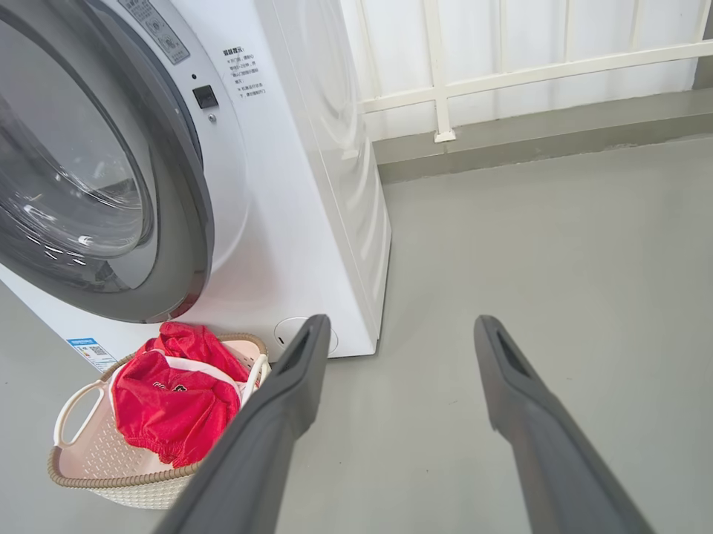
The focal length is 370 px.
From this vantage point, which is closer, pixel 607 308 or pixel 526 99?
pixel 607 308

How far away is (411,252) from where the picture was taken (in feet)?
2.88

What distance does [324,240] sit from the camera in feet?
1.64

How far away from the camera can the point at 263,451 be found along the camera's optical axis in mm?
64

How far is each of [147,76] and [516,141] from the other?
1024mm

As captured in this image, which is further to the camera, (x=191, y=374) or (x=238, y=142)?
(x=191, y=374)

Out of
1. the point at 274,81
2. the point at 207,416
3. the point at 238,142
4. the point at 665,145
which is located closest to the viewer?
the point at 274,81

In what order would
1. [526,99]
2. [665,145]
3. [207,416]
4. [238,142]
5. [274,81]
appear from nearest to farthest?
[274,81]
[238,142]
[207,416]
[665,145]
[526,99]

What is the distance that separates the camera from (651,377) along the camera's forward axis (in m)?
0.48

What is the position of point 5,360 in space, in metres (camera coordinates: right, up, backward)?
(-0.910, -0.242, -0.988)

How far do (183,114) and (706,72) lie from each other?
158.8 centimetres

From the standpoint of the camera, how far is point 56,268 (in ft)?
1.82

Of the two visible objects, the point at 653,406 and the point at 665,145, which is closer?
the point at 653,406

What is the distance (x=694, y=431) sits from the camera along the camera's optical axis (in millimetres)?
408

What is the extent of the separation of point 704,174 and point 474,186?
0.56 meters

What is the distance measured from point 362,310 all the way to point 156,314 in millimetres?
303

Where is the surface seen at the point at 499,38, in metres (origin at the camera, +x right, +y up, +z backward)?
(0.440, 0.710, -1.080)

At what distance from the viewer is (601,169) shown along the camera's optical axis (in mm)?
953

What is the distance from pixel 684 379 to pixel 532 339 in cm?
20.8

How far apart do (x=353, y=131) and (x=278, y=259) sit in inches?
11.24

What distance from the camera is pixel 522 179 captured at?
3.350 feet

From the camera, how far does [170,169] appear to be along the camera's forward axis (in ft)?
1.37

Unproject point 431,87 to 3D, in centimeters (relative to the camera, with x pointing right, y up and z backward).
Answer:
(23.7, 57.0, -113.1)
